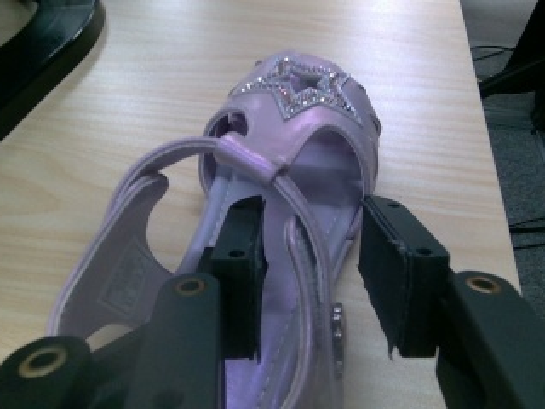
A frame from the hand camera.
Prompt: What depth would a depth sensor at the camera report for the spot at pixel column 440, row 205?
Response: approx. 16 cm

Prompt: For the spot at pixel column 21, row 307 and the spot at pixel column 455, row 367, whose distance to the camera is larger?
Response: the spot at pixel column 21, row 307

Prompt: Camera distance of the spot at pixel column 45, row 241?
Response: approx. 15 cm

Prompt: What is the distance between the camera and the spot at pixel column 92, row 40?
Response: approx. 24 cm

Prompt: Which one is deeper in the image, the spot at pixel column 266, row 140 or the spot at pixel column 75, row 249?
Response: the spot at pixel column 75, row 249

